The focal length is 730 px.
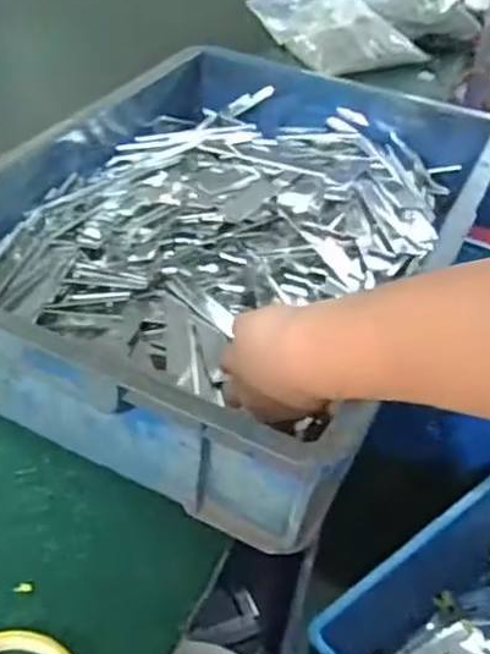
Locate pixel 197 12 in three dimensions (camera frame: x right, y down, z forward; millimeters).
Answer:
(-137, -887, 2070)

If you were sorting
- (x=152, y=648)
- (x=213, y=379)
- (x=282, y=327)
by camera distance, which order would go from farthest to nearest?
(x=213, y=379) → (x=282, y=327) → (x=152, y=648)

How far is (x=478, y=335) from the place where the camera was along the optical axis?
0.420 m

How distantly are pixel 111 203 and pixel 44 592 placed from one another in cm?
39.9

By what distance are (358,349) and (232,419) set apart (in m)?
0.092

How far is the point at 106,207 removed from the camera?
2.436 feet

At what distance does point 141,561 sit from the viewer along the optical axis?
0.500 meters

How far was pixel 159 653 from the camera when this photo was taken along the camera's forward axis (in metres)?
0.470

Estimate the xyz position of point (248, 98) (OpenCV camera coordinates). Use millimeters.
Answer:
(3, -290, 935)

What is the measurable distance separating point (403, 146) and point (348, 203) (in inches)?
4.73

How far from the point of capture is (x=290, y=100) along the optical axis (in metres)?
0.967

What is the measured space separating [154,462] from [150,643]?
137 mm

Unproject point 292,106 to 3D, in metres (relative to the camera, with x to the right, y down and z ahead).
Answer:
(0.060, -0.284, 0.957)

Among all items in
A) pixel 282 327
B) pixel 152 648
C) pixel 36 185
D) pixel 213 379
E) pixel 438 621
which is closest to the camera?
pixel 152 648

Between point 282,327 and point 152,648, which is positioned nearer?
point 152,648

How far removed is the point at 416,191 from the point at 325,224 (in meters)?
0.119

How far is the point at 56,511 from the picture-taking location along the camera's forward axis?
544 millimetres

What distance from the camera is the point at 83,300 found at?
2.268ft

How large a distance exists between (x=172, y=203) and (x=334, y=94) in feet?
1.043

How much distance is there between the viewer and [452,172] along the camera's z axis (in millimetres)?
911

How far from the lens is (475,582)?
131.9 centimetres

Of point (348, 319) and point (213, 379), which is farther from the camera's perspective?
point (213, 379)
